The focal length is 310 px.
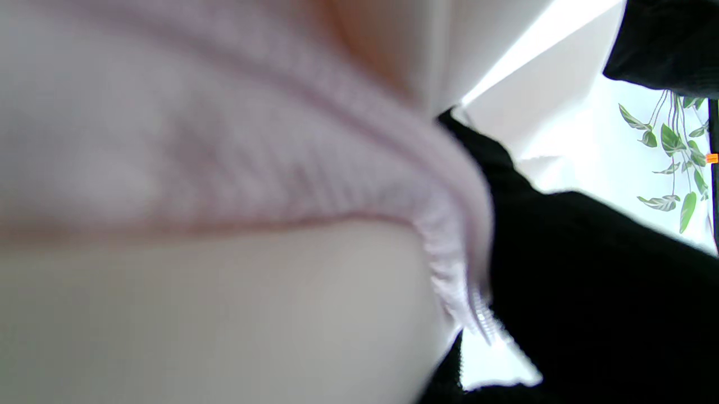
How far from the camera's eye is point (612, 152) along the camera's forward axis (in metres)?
0.636

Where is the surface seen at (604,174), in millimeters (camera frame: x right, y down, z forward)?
(527, -54, 620)

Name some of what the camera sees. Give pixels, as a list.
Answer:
- ribbed pink hem (315,168)

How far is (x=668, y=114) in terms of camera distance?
704mm

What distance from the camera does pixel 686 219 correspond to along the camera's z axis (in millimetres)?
692

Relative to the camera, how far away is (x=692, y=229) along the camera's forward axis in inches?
27.50

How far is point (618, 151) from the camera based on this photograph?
642mm

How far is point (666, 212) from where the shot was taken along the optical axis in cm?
66.6

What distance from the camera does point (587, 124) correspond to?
2.060 feet

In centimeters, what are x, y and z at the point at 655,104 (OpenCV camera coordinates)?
(71.3, -22.3, 69.4)

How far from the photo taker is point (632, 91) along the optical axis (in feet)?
2.220
